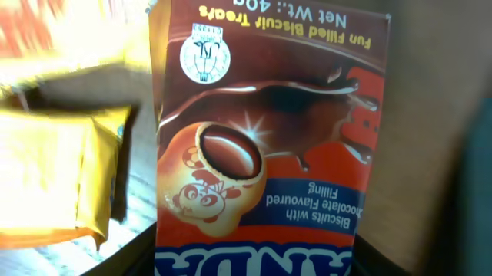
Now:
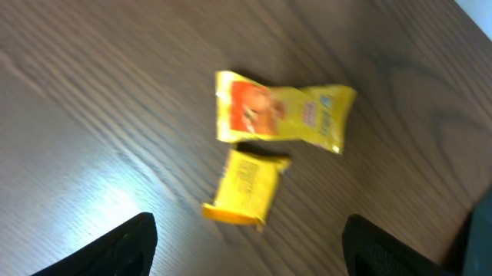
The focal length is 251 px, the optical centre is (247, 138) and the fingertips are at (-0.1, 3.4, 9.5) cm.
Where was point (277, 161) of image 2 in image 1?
[95, 112]
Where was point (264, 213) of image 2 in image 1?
[98, 213]
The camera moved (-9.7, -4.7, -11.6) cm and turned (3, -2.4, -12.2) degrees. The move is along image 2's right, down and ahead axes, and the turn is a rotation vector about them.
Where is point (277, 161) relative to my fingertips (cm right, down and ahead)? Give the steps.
Match in image 1: (95, 112)
Lens distortion: small
With the camera's turn undone = (95, 112) rotated by (-3, 2.4, 12.2) degrees = (117, 96)
Shift in x = 117 − 277 = -160 px
Pixels from centre = 117 − 247 = -130 px
Depth = (focal length × move right − pixels from centre × move ahead) ÷ shift = (251 × (-9.7) − (-130) × (-11.6)) ÷ (-160) = (-2434.7 − 1508) ÷ (-160) = -3942.7 ÷ (-160) = 24.6 cm
Right of the camera = (x − centre x) × depth ÷ focal length = (277 − 247) × 24.6 ÷ 251 = 2.9 cm
Down from the camera = (y − centre y) × depth ÷ focal length = (161 − 138) × 24.6 ÷ 251 = 2.3 cm
Offset = (right, down, depth) − fingertips = (2.9, 2.3, 24.6) − (-0.1, 3.4, 9.5) = (3.0, -1.1, 15.1) cm
Between the fingers? no
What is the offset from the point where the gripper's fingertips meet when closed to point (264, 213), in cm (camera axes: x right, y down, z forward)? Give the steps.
Match in image 1: (98, 213)
Lens distortion: small
With the camera's turn undone = (98, 213) rotated by (-3, 2.4, 12.2) degrees = (96, 193)
Shift in x = 96 − 264 = -168 px
Pixels from centre = 96 − 247 = -151 px
Depth = (focal length × move right − pixels from centre × move ahead) ÷ shift = (251 × (-9.7) − (-151) × (-11.6)) ÷ (-168) = (-2434.7 − 1751.6) ÷ (-168) = -4186.3 ÷ (-168) = 24.9 cm
Right of the camera = (x − centre x) × depth ÷ focal length = (264 − 247) × 24.9 ÷ 251 = 1.7 cm
Down from the camera = (y − centre y) × depth ÷ focal length = (213 − 138) × 24.9 ÷ 251 = 7.4 cm
Offset = (right, down, depth) − fingertips = (1.7, 7.4, 24.9) − (-0.1, 3.4, 9.5) = (1.8, 4.0, 15.4) cm
Between the fingers? no
